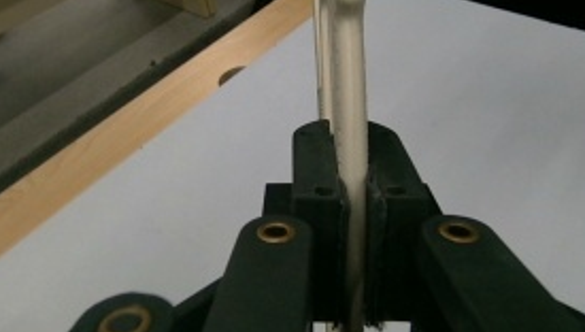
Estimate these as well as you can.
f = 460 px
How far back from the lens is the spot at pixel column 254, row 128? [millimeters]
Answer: 455 millimeters
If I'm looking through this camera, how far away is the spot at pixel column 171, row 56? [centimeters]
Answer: 162.0 centimeters
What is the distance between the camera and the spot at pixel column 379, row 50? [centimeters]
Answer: 50.9 centimeters
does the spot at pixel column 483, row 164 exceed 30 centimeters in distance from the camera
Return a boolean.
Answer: true
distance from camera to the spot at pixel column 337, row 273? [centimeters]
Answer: 8.2 centimeters
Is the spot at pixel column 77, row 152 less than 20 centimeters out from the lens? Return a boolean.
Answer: false
